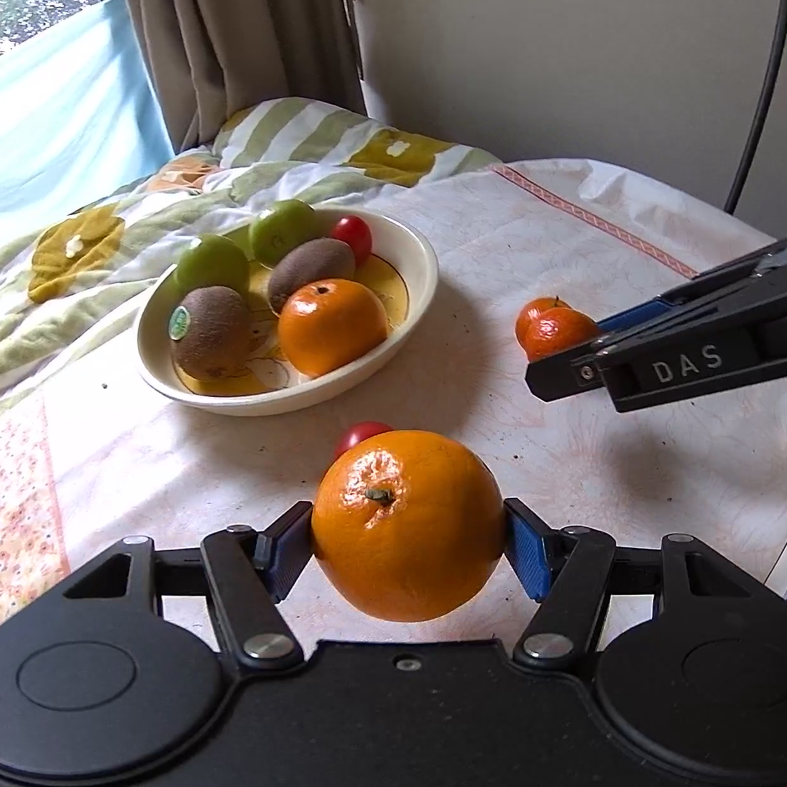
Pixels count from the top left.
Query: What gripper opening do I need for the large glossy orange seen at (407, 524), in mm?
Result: The large glossy orange seen at (407, 524): about 54 millimeters.
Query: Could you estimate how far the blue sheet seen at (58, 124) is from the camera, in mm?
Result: 920 millimeters from the camera.
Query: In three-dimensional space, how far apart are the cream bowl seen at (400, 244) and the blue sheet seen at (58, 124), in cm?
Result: I get 138.9 centimeters.
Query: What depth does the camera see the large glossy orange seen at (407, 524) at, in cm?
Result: Depth: 11.8 centimeters.
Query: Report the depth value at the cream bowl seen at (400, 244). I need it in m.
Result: Approximately 0.313 meters.
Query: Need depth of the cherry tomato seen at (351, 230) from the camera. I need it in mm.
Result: It's roughly 311 millimeters from the lens.
